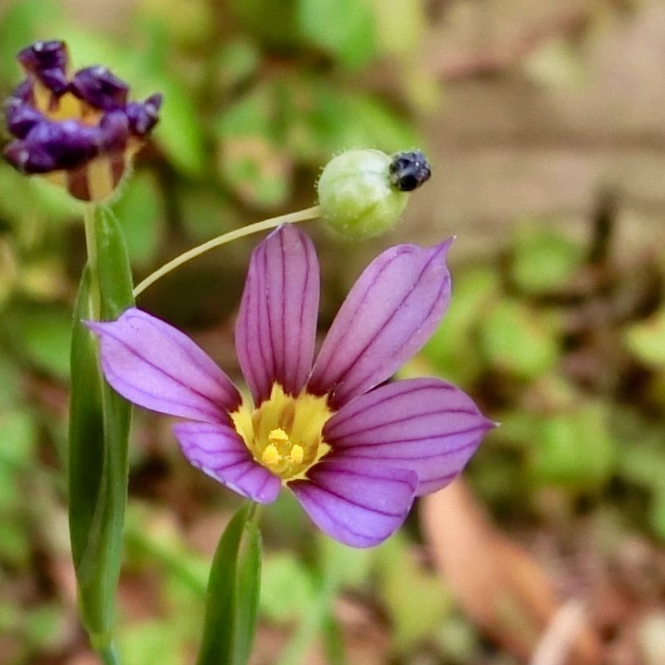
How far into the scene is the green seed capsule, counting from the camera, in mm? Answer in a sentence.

By my estimate, the green seed capsule is 54mm from the camera.

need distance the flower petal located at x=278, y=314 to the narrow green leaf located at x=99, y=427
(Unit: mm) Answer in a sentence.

Between the flower petal located at x=278, y=314 and the narrow green leaf located at x=99, y=427, the distance is 8mm.

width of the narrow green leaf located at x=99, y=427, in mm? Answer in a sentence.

In reality, the narrow green leaf located at x=99, y=427 is 2mm wide.

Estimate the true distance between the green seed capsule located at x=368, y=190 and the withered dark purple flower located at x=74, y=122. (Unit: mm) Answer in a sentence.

The actual distance between the green seed capsule located at x=368, y=190 and the withered dark purple flower located at x=74, y=122 is close to 11mm.

